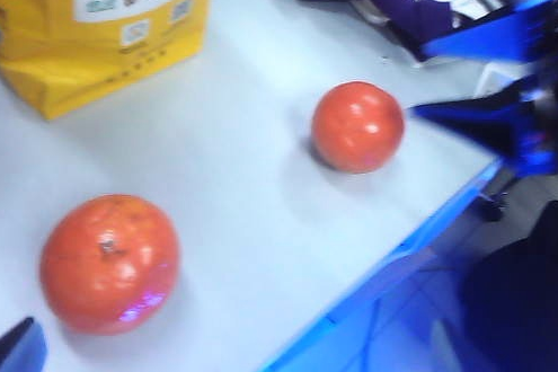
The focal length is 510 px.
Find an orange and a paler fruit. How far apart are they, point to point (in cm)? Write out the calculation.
Orange: at (357, 126), depth ≈ 39.7 cm
Paler fruit: at (109, 263), depth ≈ 27.0 cm
Difference across the image ≈ 16.5 cm
Depth difference = 39.7 − 27.0 = 12.7 cm
Straight-line distance = √(difference across the image² + depth difference²) = √(16.5² + 12.7²) = 20.8 cm
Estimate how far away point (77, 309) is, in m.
0.266
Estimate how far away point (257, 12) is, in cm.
53.5
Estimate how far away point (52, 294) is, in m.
0.270
